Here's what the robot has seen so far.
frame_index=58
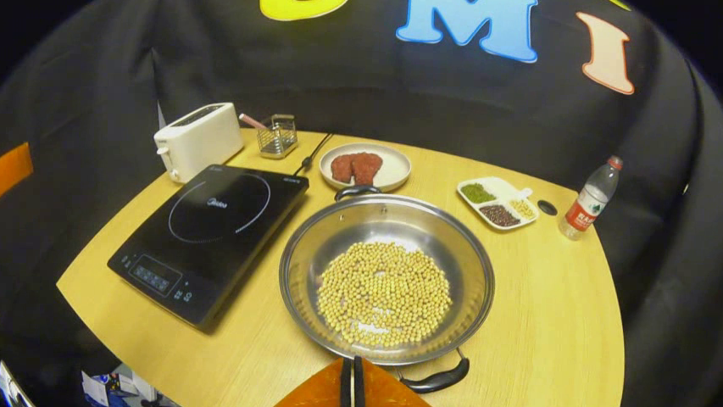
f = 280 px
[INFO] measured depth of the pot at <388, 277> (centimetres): 37
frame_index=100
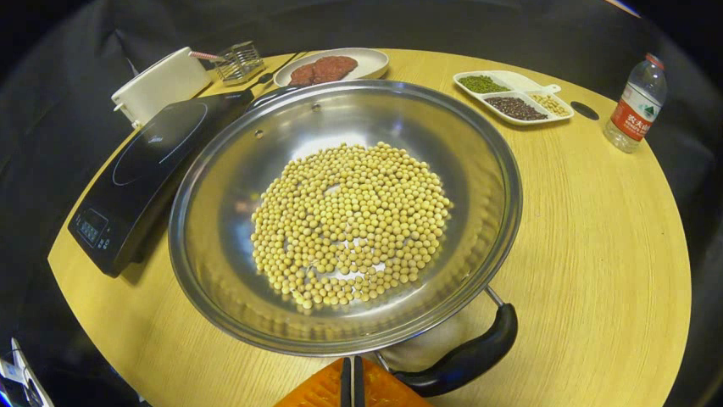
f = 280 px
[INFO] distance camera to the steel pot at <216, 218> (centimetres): 22
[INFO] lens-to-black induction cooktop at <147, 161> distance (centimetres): 31
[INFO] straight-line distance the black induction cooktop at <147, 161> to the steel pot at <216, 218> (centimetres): 23
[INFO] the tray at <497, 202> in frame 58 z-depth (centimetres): 53
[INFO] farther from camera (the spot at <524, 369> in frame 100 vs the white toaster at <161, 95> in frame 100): white toaster at <161, 95> in frame 100
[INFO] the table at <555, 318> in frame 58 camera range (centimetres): 31
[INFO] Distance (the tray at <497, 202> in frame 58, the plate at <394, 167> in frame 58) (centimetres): 26
